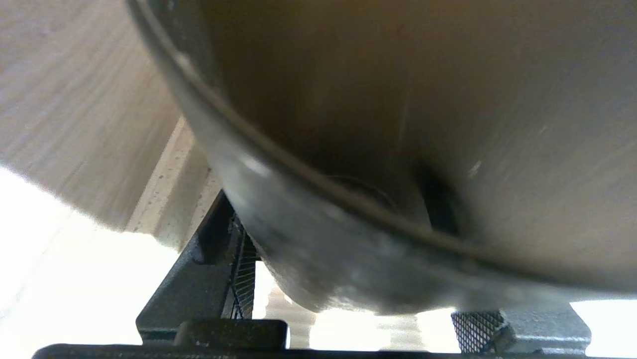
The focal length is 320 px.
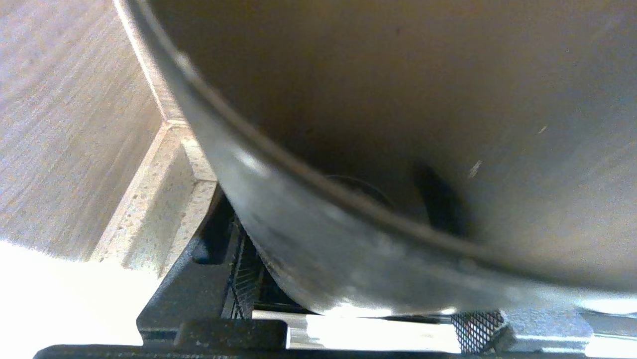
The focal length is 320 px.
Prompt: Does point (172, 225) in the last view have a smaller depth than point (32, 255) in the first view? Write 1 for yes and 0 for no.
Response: 0

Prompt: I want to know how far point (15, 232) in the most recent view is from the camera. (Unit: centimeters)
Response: 11.1 centimetres.

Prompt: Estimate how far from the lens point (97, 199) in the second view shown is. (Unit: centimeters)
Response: 15.0 centimetres.

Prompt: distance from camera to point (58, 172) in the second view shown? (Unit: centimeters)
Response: 12.7 centimetres.

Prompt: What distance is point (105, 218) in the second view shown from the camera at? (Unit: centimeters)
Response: 15.8 centimetres.

